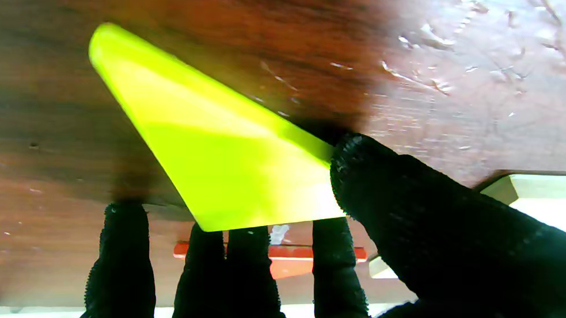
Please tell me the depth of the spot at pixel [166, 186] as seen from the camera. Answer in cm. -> 13.1 centimetres
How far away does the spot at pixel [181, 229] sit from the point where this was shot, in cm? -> 18.0 centimetres
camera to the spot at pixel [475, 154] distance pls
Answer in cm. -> 12.0 centimetres
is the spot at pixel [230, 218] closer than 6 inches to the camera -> Yes
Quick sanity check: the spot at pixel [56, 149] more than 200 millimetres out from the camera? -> No
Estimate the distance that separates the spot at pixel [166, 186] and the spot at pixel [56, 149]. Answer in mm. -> 42 millimetres
